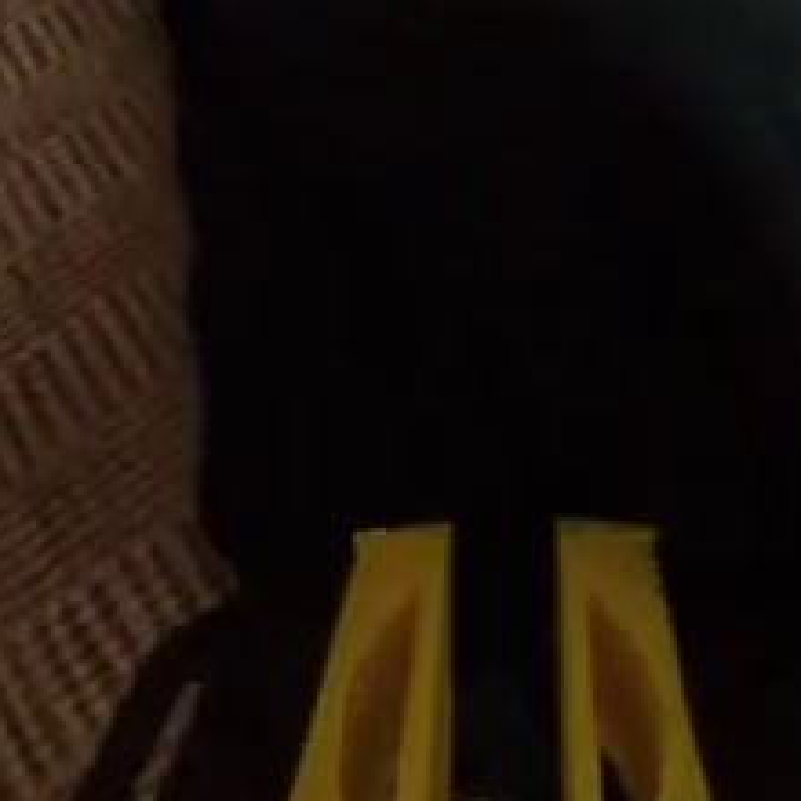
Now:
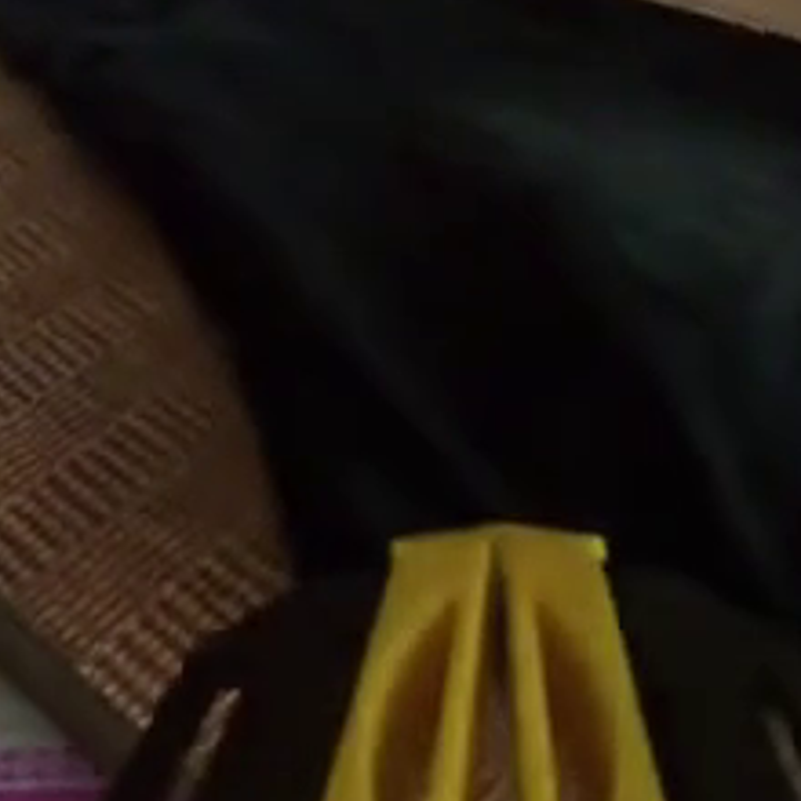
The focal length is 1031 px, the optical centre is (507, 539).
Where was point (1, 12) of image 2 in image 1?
out of view
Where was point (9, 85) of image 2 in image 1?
out of view
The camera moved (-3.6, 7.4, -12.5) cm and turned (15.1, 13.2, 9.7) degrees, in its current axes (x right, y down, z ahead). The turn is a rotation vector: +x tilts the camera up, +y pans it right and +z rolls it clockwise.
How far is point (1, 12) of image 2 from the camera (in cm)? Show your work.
In image 1: out of view, so can't triangulate
Depth ≈ 49.2 cm
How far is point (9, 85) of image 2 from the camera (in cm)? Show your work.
In image 1: out of view, so can't triangulate
Depth ≈ 46.9 cm
